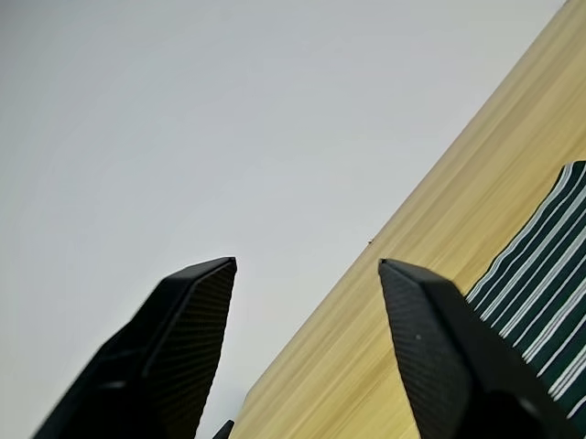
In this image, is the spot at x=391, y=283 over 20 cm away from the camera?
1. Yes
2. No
2
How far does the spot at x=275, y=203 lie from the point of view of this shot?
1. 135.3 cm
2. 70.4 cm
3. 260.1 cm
2
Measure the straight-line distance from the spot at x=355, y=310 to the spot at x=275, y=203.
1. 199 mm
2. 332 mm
2
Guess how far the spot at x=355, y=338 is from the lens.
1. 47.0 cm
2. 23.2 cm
1
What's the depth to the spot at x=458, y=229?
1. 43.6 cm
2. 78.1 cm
1
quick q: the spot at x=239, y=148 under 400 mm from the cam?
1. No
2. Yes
1
